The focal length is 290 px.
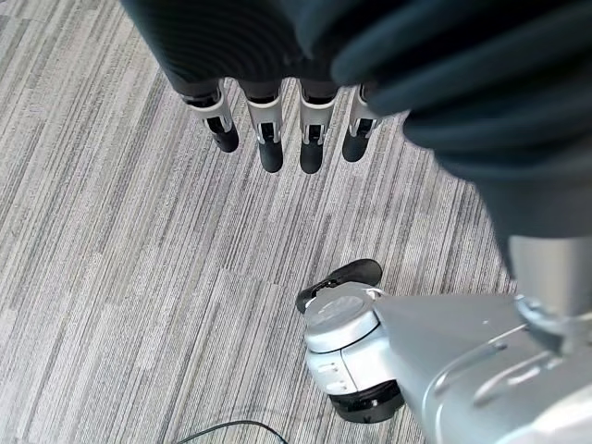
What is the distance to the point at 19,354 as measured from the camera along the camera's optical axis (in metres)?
0.554

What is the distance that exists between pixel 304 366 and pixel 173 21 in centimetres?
57.4

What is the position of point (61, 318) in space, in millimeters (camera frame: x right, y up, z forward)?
(-469, -163, 567)

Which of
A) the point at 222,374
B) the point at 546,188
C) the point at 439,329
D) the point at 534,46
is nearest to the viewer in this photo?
the point at 534,46

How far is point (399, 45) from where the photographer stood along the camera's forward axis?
2.61 inches

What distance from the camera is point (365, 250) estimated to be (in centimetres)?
58.3

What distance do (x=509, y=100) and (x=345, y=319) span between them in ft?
0.762

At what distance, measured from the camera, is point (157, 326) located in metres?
0.566

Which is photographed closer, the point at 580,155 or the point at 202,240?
the point at 580,155

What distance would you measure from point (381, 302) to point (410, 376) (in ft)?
0.244

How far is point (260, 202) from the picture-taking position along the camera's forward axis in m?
0.604

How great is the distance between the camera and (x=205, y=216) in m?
0.601

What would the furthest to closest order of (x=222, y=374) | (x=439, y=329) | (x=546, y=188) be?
(x=222, y=374), (x=439, y=329), (x=546, y=188)

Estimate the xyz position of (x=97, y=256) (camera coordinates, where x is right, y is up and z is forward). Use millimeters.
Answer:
(-411, -42, 587)

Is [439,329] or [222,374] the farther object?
[222,374]

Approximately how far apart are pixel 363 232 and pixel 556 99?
52.9cm

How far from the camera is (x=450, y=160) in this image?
0.301 feet

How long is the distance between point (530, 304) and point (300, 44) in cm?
13.8

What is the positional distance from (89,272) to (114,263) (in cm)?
5.1

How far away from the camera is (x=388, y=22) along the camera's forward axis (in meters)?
0.065

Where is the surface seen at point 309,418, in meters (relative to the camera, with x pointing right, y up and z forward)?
(0.016, -0.343, 0.541)

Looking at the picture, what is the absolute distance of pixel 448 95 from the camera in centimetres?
7.3

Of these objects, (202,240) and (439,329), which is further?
(202,240)
